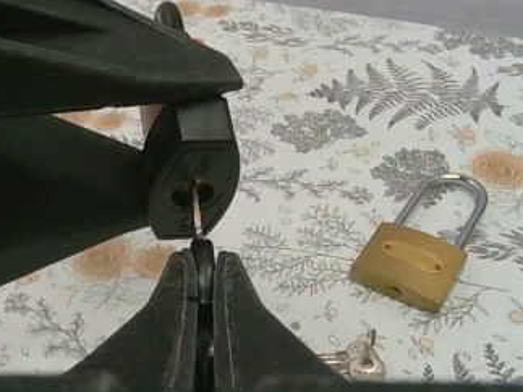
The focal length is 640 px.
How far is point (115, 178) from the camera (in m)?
0.198
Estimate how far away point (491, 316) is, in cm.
36.5
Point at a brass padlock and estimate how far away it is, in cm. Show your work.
Location: (410, 264)
Endpoints: (395, 218), (466, 259)
Size in pixels = sqrt((466 - 395)**2 + (259 - 218)**2) = 82 px
True size ~ 5.1 cm
Depth = focal length * true size / size in pixels = 640 * 5.1 / 82 = 39.8 cm
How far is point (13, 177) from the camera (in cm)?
19.0
